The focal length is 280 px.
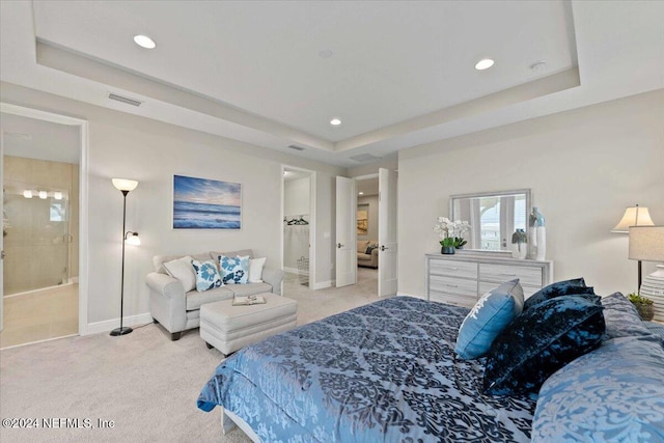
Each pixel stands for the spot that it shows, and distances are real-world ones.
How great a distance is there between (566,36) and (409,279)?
3.53 metres

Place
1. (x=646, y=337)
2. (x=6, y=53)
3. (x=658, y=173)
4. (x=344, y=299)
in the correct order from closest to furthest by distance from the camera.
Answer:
1. (x=646, y=337)
2. (x=6, y=53)
3. (x=658, y=173)
4. (x=344, y=299)

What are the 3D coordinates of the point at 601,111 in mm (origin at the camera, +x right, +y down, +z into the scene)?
(2984, -1219, 3113)

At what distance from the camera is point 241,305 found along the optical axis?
2.83 m

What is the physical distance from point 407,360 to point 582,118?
3.62 m

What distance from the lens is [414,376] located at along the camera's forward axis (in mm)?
1254

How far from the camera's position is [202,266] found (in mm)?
3473

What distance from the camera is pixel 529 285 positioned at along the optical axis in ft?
10.6

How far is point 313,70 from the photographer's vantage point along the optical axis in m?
2.78

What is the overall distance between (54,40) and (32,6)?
0.52m

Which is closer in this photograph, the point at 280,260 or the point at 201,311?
the point at 201,311

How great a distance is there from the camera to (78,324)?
3404 millimetres

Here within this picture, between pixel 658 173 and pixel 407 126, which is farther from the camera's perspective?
pixel 407 126

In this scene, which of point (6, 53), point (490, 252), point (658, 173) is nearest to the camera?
point (6, 53)

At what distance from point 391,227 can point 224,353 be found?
12.0 feet

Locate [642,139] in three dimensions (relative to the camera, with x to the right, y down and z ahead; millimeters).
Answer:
(3195, -843, 2889)

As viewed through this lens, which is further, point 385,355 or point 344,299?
point 344,299

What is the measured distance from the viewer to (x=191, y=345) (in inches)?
115

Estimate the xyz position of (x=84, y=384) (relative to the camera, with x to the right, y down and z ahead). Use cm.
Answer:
(-192, 126, 218)

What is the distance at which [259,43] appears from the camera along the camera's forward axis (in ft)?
7.81

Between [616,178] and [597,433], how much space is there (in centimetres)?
356

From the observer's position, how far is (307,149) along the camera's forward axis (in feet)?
16.3

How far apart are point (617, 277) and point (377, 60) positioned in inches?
133
